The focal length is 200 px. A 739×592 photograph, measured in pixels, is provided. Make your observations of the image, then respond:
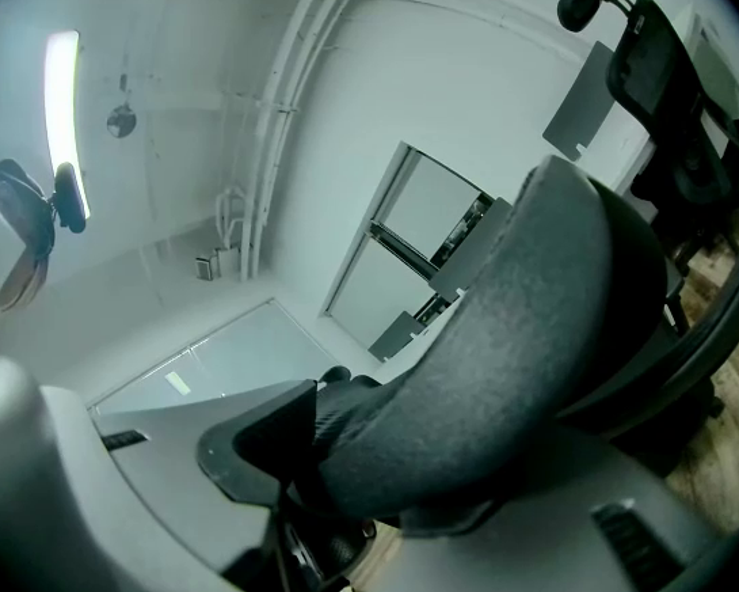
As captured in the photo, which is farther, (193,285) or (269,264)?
(269,264)

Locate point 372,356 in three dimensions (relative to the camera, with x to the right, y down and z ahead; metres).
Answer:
(0.037, 0.764, 2.554)

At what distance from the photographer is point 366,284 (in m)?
2.118

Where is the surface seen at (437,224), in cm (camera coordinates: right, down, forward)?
(54.6, -56.4, 154.8)

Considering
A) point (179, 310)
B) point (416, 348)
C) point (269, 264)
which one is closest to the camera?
point (416, 348)

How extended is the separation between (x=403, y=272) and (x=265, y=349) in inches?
66.15

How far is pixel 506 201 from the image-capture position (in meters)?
1.034

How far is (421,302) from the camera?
187.8cm

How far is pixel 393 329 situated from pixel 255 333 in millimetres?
1538

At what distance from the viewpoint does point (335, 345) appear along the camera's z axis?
2453mm

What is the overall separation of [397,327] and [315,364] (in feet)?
3.427

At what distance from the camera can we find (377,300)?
2141mm

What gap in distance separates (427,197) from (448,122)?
0.570 m

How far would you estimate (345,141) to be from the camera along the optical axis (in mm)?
1410

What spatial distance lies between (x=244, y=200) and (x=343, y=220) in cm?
101.6

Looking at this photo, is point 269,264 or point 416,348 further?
point 269,264

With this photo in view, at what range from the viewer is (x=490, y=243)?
1.196 metres

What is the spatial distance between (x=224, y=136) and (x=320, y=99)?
1.088 m

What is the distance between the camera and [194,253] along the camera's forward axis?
221.8 centimetres

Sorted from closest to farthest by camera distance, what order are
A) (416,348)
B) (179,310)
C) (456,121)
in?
(456,121), (416,348), (179,310)

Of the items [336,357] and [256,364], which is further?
[336,357]

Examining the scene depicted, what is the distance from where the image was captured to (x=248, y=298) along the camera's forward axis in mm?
2327

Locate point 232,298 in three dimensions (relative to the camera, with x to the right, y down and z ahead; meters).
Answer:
(-1.676, 0.043, 2.228)
